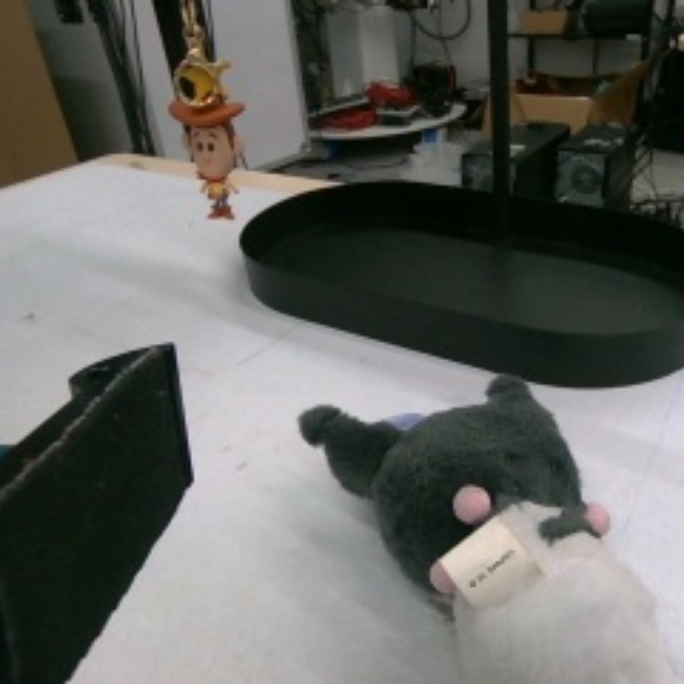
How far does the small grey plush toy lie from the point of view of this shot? 18.6 cm
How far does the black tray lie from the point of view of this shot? 35.8 cm
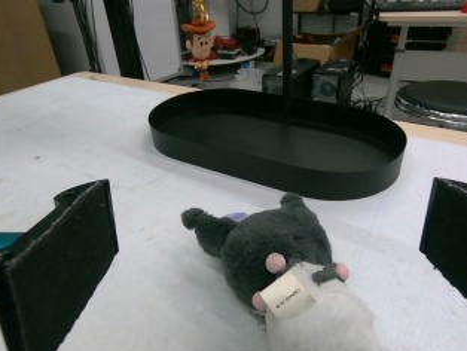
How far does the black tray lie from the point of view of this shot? 34.6 cm
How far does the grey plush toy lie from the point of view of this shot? 17.5 cm
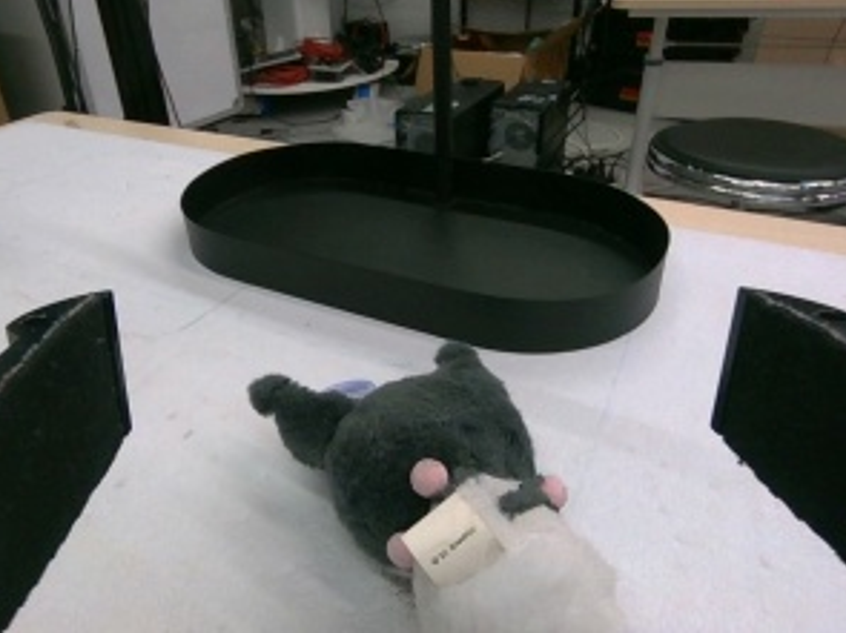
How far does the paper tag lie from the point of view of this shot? 13.9 cm
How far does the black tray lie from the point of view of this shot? 35.6 cm
